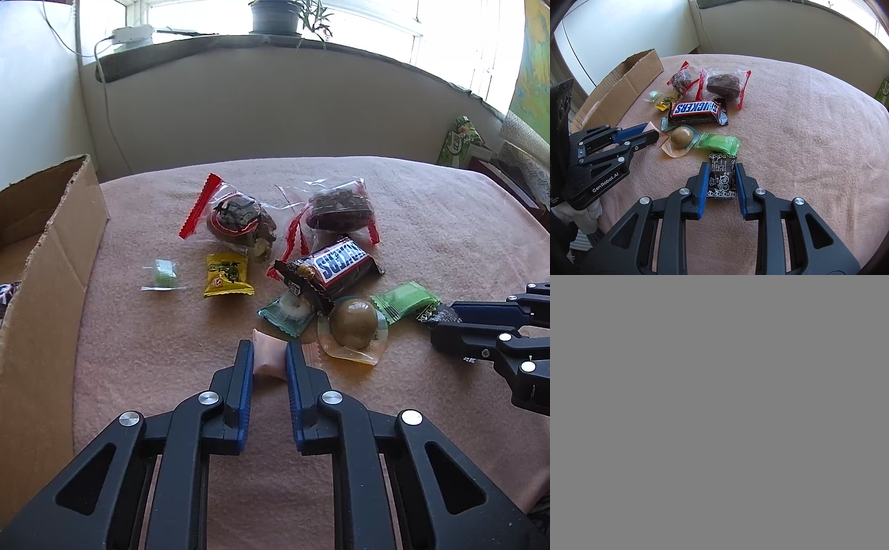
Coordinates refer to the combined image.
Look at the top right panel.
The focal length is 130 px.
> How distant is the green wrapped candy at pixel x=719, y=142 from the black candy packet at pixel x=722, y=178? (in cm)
4.1
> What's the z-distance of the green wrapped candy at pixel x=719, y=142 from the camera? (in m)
0.139
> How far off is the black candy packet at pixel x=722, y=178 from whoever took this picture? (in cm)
11.2
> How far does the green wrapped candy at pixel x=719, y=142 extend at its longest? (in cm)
4.6
